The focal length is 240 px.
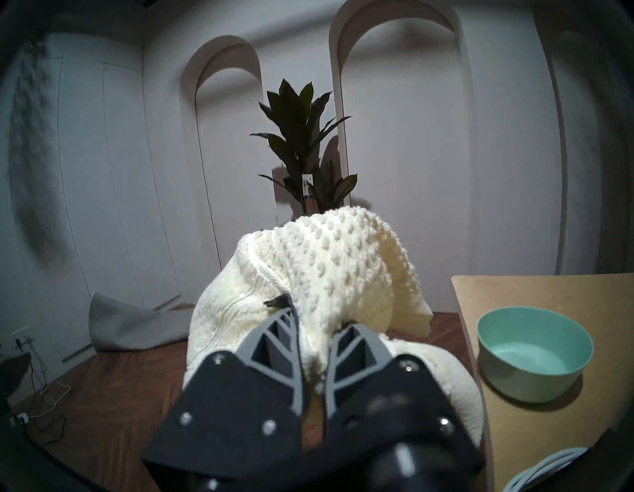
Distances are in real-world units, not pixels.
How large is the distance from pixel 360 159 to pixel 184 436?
68.75 inches

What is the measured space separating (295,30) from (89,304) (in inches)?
93.95

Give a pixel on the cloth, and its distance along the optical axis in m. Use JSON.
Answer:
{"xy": [326, 260], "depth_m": 0.113}

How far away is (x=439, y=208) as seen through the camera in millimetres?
1529

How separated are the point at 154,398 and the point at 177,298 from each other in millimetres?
1337

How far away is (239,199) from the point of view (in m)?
2.03

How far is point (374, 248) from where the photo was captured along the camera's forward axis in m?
0.12

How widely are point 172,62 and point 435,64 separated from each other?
202.2 cm

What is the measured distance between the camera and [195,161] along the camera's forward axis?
6.531 feet

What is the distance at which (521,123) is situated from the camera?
1089mm

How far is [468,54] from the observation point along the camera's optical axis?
3.578ft

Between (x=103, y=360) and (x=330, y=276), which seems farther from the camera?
(x=103, y=360)

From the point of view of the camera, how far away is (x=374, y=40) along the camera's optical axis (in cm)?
139.5

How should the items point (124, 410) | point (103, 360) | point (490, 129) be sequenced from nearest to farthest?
point (124, 410)
point (490, 129)
point (103, 360)

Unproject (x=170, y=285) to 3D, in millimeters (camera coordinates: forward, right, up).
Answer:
(2232, -1388, -384)

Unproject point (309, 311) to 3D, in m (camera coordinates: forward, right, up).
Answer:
(0.100, -0.002, -0.027)

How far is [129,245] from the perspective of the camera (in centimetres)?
183.6
